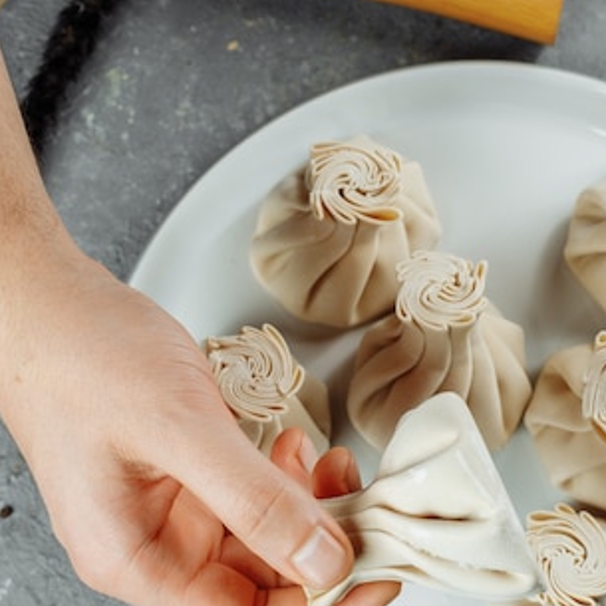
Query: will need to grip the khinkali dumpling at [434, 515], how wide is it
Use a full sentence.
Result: From the image, the width of the khinkali dumpling at [434, 515] is estimated at 0.064 m.
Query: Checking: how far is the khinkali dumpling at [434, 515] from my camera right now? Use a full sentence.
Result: The range from the camera to the khinkali dumpling at [434, 515] is 0.635 m.
